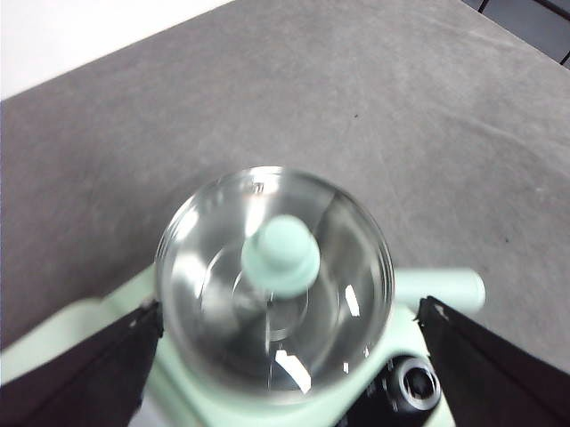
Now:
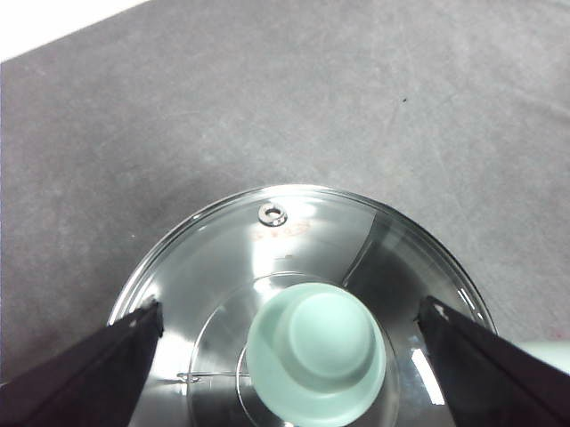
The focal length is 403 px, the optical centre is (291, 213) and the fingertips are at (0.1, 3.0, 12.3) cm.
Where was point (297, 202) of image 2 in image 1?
[271, 178]
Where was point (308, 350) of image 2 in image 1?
[276, 246]
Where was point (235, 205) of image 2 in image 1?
[231, 180]
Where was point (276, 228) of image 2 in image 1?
[258, 195]
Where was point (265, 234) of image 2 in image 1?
[251, 200]
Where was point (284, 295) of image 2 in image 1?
[264, 225]
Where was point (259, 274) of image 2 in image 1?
[249, 230]
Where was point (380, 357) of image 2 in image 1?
[315, 254]
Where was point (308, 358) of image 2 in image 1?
[276, 251]
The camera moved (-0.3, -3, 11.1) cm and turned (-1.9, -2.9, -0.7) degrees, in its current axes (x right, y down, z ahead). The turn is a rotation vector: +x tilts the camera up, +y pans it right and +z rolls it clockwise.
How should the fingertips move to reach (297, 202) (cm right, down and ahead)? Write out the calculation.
In image 1: (271, 178)
Lens distortion: small
With the camera's turn undone = (271, 178) rotated by (1.9, 2.9, 0.7) degrees = (292, 164)
Parallax in y = 164 - 202 = -38 px
Pixels from centre = 164 - 213 = -49 px
Depth = (focal length * move down - pixels from centre * move ahead) / parallax = (403 * (-3) - (-49) * 11.1) / (-38) = (-1209 - (-543.9)) / (-38) = -665.1 / (-38) = 17.5 cm
Right of the camera = (x - centre x) * depth / focal length = (297 - 291) * 17.5 / 403 = 0.3 cm
Down from the camera = (y - centre y) * depth / focal length = (202 - 213) * 17.5 / 403 = -0.5 cm
From the fingertips = (right, down, depth) - fingertips = (0.3, -0.5, 17.5) - (0.1, 3.0, 12.3) = (0.2, -3.5, 5.2) cm
Would closing now pinch that exact spot? no
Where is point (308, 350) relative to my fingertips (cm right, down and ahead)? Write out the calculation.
In image 1: (276, 246)
Lens distortion: small
With the camera's turn undone = (276, 246) rotated by (1.9, 2.9, 0.7) degrees = (296, 232)
Parallax in y = 232 - 350 = -118 px
Pixels from centre = 232 - 213 = 19 px
Depth = (focal length * move down - pixels from centre * move ahead) / parallax = (403 * (-3) - 19 * 11.1) / (-118) = (-1209 - 210.9) / (-118) = -1419.9 / (-118) = 12.0 cm
Right of the camera = (x - centre x) * depth / focal length = (308 - 291) * 12.0 / 403 = 0.5 cm
Down from the camera = (y - centre y) * depth / focal length = (350 - 213) * 12.0 / 403 = 4.1 cm
From the fingertips = (right, down, depth) - fingertips = (0.5, 4.1, 12.0) - (0.1, 3.0, 12.3) = (0.4, 1.1, -0.3) cm
Would closing now pinch that exact spot? yes
